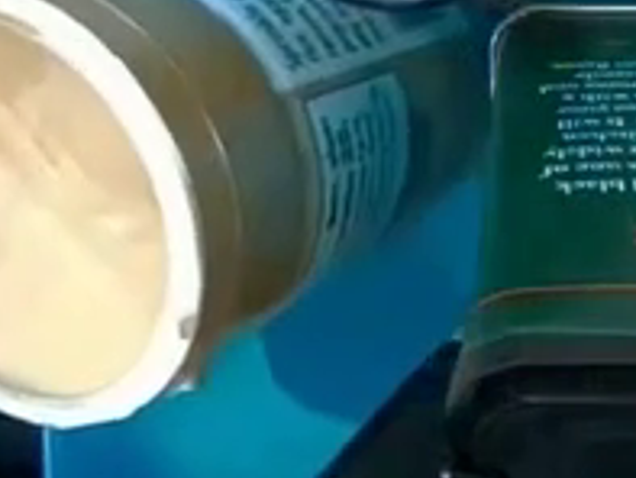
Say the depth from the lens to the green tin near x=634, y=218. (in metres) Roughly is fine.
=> I'd estimate 0.08 metres.
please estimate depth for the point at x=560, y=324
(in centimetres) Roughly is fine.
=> 7 centimetres, roughly.
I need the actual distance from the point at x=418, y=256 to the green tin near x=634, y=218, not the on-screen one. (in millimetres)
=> I get 154 millimetres.
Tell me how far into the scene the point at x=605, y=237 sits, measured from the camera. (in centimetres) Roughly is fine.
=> The depth is 8 centimetres.
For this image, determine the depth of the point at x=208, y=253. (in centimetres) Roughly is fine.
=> I'd say 13 centimetres.
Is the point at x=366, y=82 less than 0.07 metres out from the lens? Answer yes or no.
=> no
